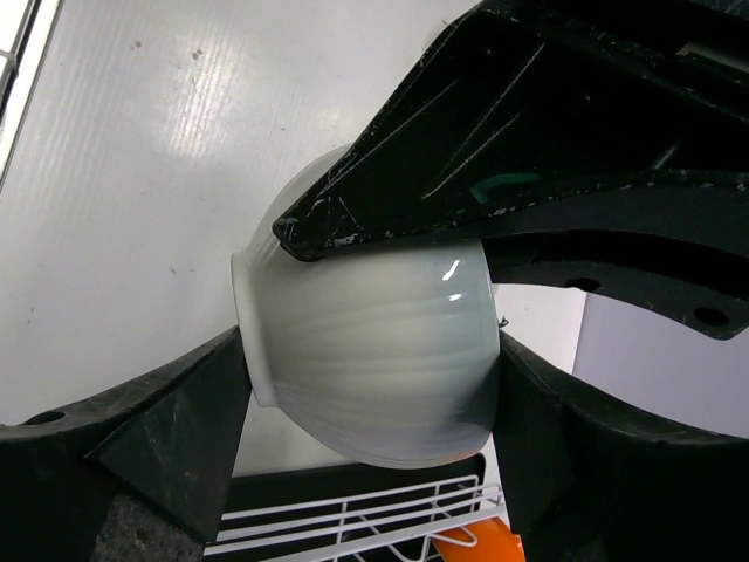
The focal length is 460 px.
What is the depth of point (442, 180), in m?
0.117
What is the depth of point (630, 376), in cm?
62.8
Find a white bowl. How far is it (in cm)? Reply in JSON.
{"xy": [372, 345], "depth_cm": 11.8}
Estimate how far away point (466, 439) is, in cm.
13.1
